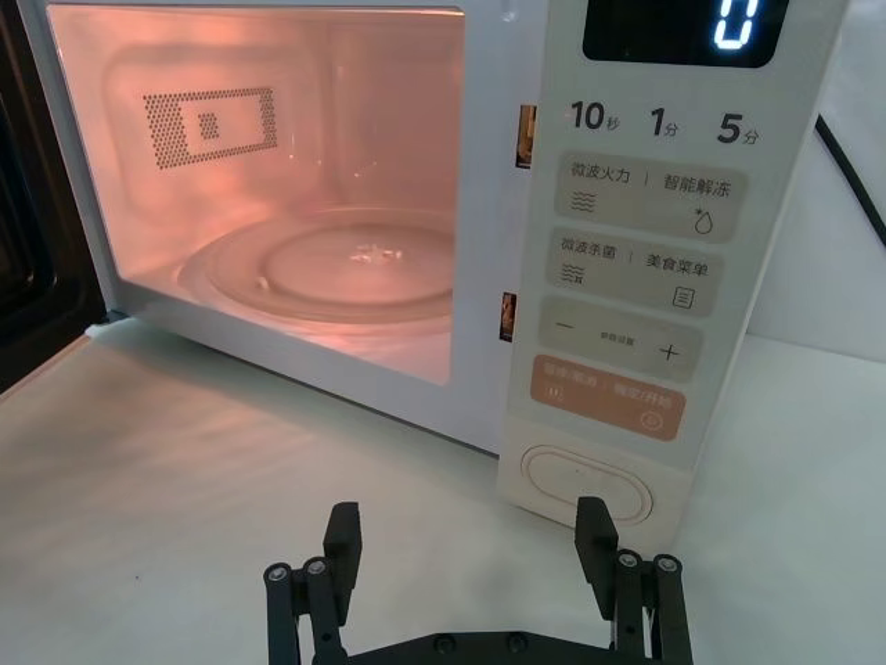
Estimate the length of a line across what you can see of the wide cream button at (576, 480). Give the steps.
Real size ≈ 5.9 cm
Endpoints: (521, 460), (651, 508)
Size in pixels = sqrt((651 - 521)^2 + (508 - 460)^2) = 139 px
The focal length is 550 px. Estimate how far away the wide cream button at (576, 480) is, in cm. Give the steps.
Distance = focal length * real size / size in pixels = 550 * 5.9 / 139 = 23.3 cm
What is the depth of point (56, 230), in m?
0.374
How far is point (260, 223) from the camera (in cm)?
52.1
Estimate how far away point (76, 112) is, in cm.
35.3
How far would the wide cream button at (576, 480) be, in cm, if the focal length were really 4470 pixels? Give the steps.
Distance = focal length * real size / size in pixels = 4470 * 5.9 / 139 = 189.7 cm
